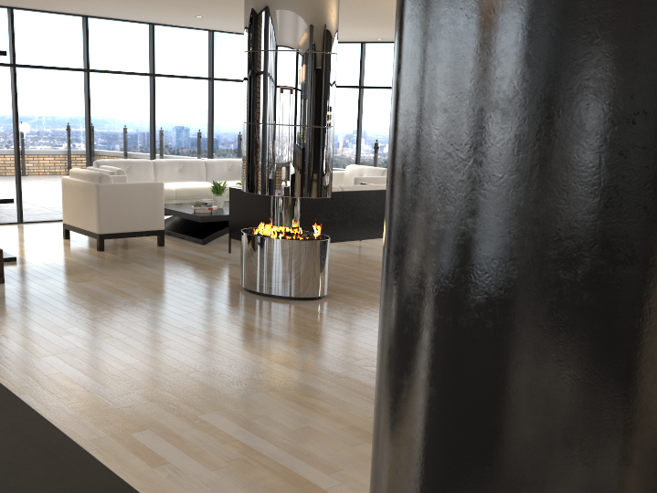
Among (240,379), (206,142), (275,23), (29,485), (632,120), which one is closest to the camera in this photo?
(29,485)

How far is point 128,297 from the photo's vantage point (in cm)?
687

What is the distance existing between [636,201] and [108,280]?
249 inches

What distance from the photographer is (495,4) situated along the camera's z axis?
1783 millimetres

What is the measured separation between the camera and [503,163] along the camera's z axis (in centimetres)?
182

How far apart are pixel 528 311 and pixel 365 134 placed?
11.7m

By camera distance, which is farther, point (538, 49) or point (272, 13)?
point (272, 13)

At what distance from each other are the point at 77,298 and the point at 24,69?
16.6ft

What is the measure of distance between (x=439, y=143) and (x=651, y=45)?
1.61 feet

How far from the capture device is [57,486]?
1121 millimetres

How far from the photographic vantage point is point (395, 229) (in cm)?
203

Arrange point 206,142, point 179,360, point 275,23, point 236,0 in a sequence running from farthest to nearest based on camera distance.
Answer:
point 206,142 → point 236,0 → point 275,23 → point 179,360

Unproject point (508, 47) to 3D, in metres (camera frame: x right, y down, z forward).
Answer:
(0.39, -0.43, 1.78)

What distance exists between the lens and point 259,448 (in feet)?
12.6

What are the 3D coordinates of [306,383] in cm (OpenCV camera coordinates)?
(-13, 83, 482)

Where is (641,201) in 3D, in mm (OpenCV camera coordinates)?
(694, -99, 1792)

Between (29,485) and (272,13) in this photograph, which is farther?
(272,13)

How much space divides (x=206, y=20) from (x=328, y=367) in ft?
23.5

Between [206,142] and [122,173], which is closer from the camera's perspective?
[122,173]

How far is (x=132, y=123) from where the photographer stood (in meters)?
11.7

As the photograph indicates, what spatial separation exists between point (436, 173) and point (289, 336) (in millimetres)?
4065

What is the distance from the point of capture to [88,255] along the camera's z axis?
343 inches

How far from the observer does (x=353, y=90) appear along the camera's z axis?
529 inches
